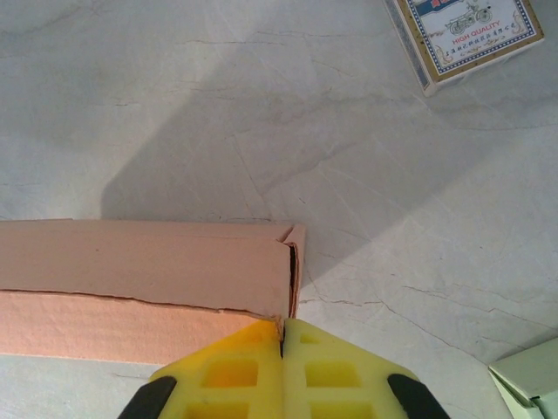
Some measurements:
Along the approach direction, how far must the gripper still advance to reach the paper box @ <526, 377>? -> around 47 millimeters
Before grasping the paper box @ <526, 377>, does the gripper need to go left? Return a boolean. -> false
For alignment with the paper box @ <526, 377>, how much vertical motion in the tool frame does the gripper need? -> down 75 millimeters
